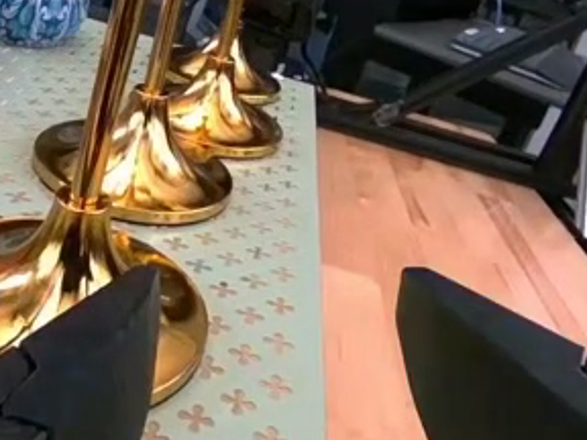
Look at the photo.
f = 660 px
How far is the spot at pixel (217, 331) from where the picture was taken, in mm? 171 millimeters.
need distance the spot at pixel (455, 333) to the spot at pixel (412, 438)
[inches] Roughly 11.9 inches in a straight line.
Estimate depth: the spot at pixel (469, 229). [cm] It's about 65.7 centimeters away.
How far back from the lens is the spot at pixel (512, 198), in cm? That's 77.8 centimeters.
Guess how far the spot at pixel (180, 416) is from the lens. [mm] 141 millimeters, roughly.
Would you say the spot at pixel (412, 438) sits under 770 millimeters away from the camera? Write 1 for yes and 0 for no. 1
